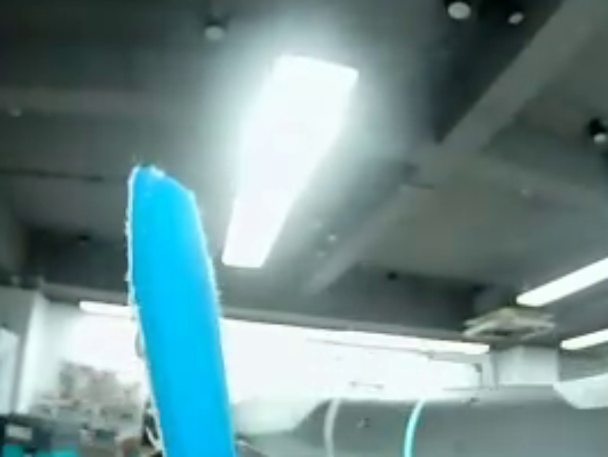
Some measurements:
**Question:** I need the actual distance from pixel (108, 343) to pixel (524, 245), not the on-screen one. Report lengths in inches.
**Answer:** 153 inches.

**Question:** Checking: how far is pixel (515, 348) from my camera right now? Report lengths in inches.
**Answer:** 203 inches.

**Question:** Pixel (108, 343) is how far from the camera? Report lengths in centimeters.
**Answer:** 434 centimeters.

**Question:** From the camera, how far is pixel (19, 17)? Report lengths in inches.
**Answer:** 78 inches.

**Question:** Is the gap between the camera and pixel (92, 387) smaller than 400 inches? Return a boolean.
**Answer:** True

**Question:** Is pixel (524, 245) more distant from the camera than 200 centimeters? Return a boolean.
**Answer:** True

